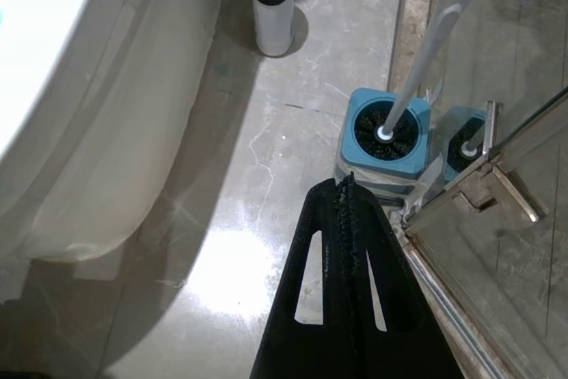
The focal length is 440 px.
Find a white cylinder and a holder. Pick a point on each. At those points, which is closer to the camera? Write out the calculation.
White cylinder: pixel (273, 10), depth ≈ 63.0 cm
Holder: pixel (385, 134), depth ≈ 53.2 cm
Comparison: 53.2 < 63.0
Answer: holder
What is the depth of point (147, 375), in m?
0.616
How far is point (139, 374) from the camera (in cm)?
61.6
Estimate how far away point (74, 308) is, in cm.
63.5
